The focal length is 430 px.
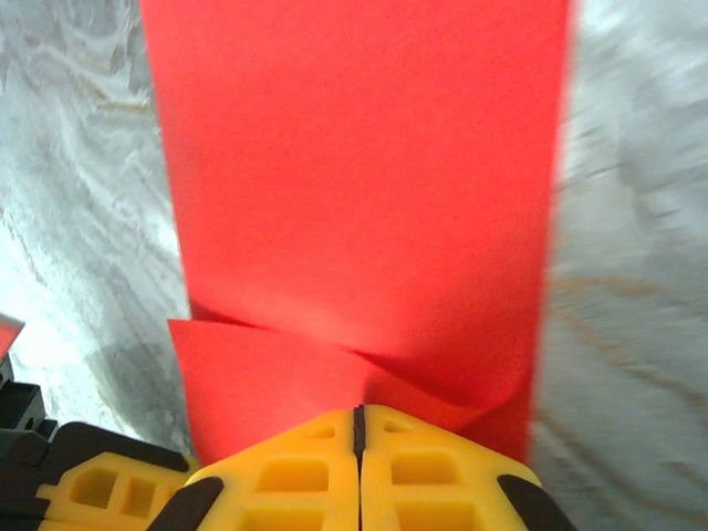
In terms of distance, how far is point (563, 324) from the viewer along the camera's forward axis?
67 millimetres

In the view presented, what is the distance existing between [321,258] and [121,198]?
9.0 centimetres

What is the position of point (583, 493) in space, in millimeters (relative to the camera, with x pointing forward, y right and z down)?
(71, 38, 38)

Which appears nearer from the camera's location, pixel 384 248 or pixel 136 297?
pixel 384 248

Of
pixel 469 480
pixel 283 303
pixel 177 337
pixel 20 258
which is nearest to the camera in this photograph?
pixel 469 480

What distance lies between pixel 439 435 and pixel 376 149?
2.08 inches

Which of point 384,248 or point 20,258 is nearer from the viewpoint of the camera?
point 384,248

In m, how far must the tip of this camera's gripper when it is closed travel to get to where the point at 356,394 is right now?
0.008

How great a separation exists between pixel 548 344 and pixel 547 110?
0.036 meters

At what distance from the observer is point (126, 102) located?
0.430ft

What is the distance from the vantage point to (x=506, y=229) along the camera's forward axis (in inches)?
2.73

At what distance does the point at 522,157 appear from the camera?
6.6 centimetres

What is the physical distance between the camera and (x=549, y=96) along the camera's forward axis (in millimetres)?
62

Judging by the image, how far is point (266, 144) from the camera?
98 mm

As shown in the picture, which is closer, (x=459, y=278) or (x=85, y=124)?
(x=459, y=278)

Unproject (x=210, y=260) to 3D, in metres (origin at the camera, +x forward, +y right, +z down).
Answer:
(0.119, -0.040, -0.002)

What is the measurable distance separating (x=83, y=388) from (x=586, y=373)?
0.720ft

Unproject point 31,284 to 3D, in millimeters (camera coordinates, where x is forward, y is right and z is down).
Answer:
(220, -167, 10)

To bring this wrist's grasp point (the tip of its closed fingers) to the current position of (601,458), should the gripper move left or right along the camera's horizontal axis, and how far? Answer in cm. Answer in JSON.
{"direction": "right", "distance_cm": 3.8}

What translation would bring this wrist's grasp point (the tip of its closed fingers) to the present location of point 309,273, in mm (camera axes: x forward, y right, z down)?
(5, -12, -34)

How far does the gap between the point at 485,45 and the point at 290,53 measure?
41 mm

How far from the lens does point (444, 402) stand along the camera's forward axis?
83mm

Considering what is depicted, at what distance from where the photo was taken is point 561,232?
6.5 cm

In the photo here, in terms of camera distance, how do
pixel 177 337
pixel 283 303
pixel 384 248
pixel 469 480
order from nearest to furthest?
pixel 469 480 → pixel 384 248 → pixel 283 303 → pixel 177 337

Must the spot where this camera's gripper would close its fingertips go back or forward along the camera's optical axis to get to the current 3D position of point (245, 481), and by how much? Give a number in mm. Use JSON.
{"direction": "back", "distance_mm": 31}

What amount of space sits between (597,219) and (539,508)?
40 mm

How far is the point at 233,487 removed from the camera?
6.1cm
